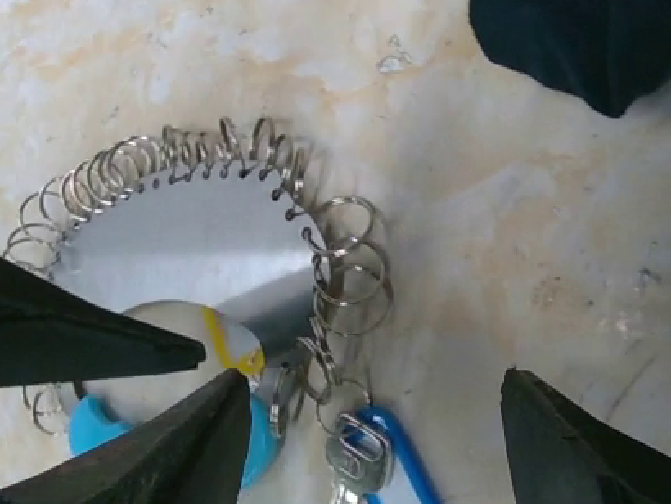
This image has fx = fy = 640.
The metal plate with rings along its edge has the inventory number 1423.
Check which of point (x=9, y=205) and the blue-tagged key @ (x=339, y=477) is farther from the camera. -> Point (x=9, y=205)
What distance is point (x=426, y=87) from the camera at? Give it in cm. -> 19.4 cm
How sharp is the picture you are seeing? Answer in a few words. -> Slightly soft and low-resolution
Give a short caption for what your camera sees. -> Metal plate with rings and a key
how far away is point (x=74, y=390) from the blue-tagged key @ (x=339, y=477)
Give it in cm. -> 14.2 cm
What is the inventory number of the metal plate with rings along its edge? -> The plate's inventory number is 1423.
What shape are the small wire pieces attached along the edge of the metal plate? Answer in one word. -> Circular
